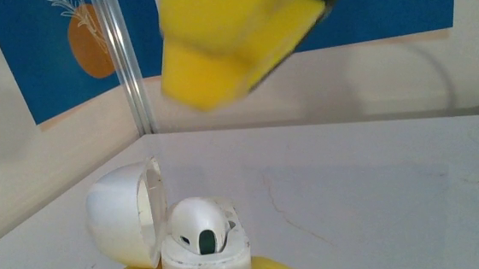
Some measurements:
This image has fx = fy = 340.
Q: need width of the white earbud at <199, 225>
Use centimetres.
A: ~1.4 centimetres
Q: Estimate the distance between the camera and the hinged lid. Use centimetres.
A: ~7.4 centimetres
